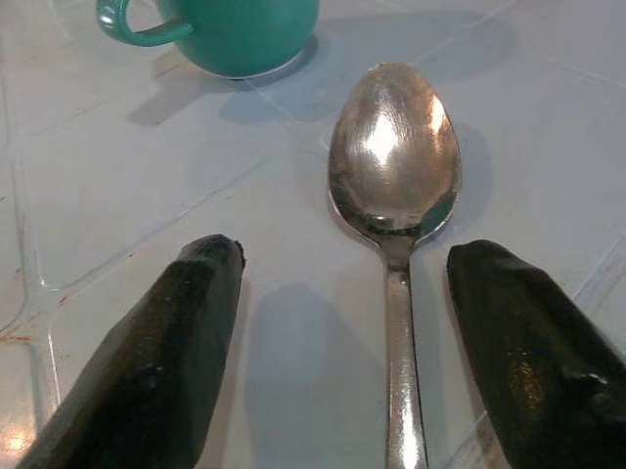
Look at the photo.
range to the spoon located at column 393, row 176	11.9 centimeters
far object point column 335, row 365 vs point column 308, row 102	Point column 308, row 102
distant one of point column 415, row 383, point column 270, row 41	Point column 270, row 41
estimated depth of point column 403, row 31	20.4 centimeters
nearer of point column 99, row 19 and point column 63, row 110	Point column 99, row 19
